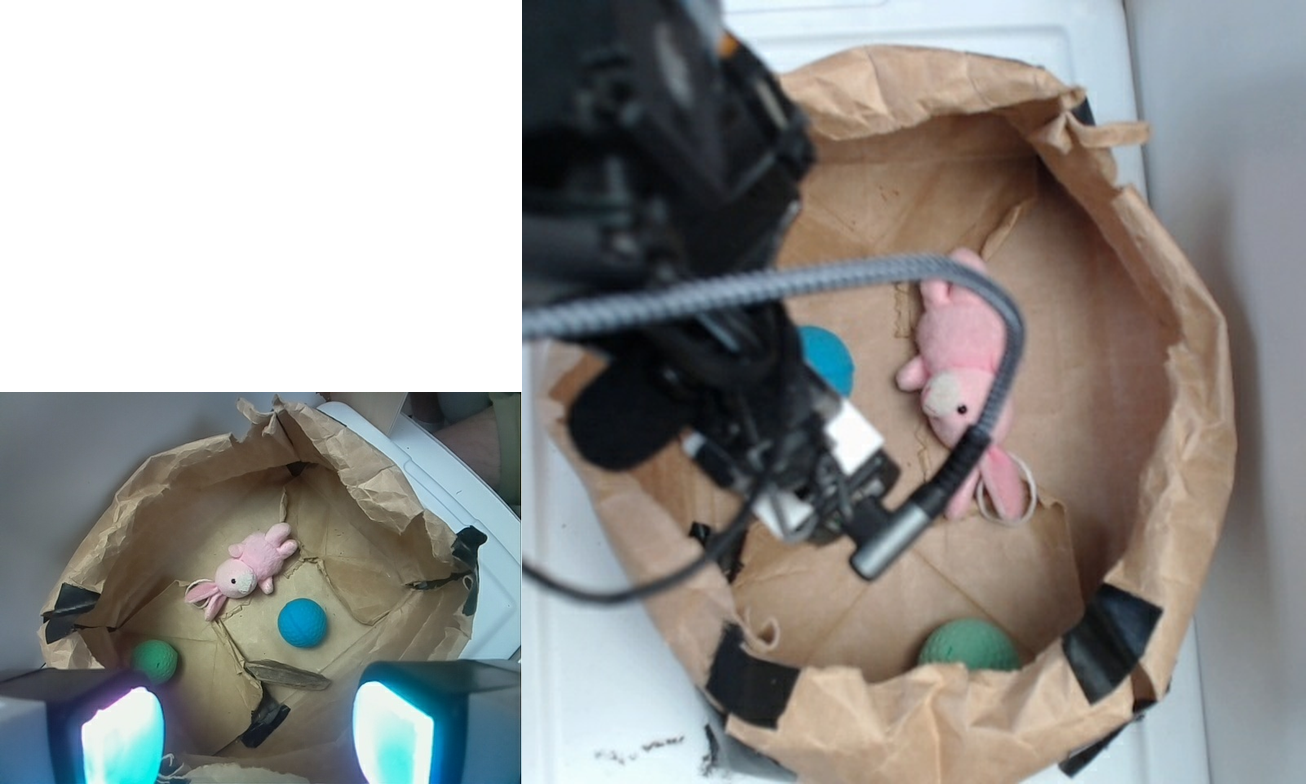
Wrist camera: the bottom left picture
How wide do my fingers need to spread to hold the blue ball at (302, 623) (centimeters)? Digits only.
3.9
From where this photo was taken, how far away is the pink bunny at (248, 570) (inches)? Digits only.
8.8
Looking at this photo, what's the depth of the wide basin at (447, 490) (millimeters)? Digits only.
235
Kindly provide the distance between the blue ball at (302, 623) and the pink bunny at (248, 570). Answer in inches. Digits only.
2.4
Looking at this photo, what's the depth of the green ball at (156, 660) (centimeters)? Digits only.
23.3
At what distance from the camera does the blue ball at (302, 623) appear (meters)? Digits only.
0.208
